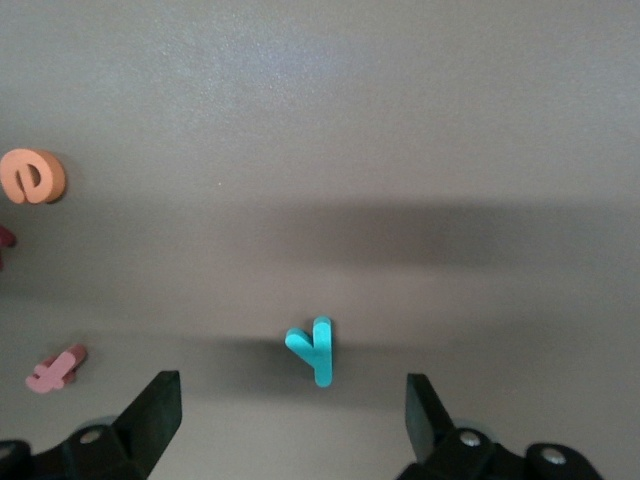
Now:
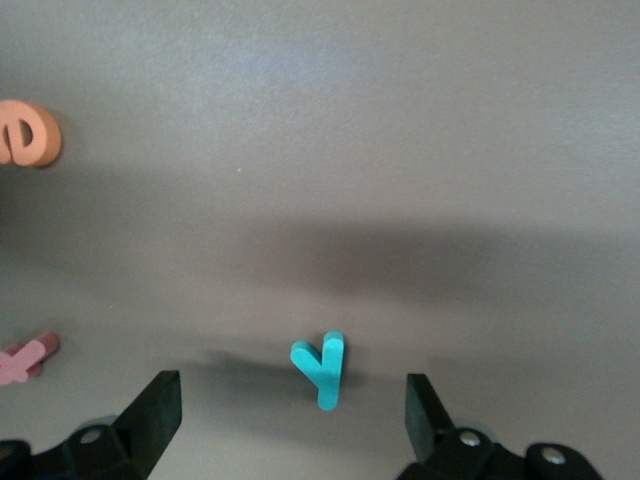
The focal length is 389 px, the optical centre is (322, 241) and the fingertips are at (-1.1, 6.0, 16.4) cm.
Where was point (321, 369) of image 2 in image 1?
[314, 352]
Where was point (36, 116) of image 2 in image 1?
[41, 159]
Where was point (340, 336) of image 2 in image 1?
[329, 321]
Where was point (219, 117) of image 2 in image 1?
[196, 139]
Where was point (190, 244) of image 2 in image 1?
[186, 254]
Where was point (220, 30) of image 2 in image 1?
[186, 64]
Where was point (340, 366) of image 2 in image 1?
[331, 349]
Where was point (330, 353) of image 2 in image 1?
[321, 337]
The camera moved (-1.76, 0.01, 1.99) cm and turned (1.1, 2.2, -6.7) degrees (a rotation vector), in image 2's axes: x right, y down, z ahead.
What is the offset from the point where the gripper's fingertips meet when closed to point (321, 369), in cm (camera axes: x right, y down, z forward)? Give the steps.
Match in image 1: (314, 352)
Lens distortion: small
Without the rotation = (314, 352) rotated by (-1.1, -2.2, 6.7) degrees = (286, 358)
Shift in x = 286 - 321 = -35 px
Pixels from centre = 286 - 322 = -36 px
Depth = (focal length * move right - pixels from centre * move ahead) / shift = (389 * (-1.76) - (-36) * 1.99) / (-35) = (-684.64 - (-71.64)) / (-35) = -613 / (-35) = 17.5 cm
Right of the camera = (x - centre x) * depth / focal length = (321 - 322) * 17.5 / 389 = 0.0 cm
Down from the camera = (y - centre y) * depth / focal length = (369 - 241) * 17.5 / 389 = 5.8 cm
From the fingertips = (right, down, depth) - fingertips = (0.0, 5.8, 17.5) - (-1.1, 6.0, 16.4) = (1.1, -0.2, 1.1) cm
Would closing now pinch that exact spot? maybe
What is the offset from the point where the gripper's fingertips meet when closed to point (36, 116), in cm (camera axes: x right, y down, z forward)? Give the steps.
Match in image 1: (41, 159)
Lens distortion: small
Without the rotation = (41, 159) rotated by (-1.1, -2.2, 6.7) degrees = (31, 131)
Shift in y = 131 - 116 = 15 px
Pixels from centre = 131 - 241 = -110 px
Depth = (focal length * move down - pixels from centre * move ahead) / shift = (389 * 0.01 - (-110) * 1.99) / 15 = (3.89 - (-218.9)) / 15 = 222.79 / 15 = 14.9 cm
Right of the camera: about -11.1 cm
Down from the camera: about -4.9 cm
From the fingertips = (right, down, depth) - fingertips = (-11.1, -4.9, 14.9) - (-1.1, 6.0, 16.4) = (-10.0, -10.9, -1.5) cm
Would closing now pinch that exact spot? no
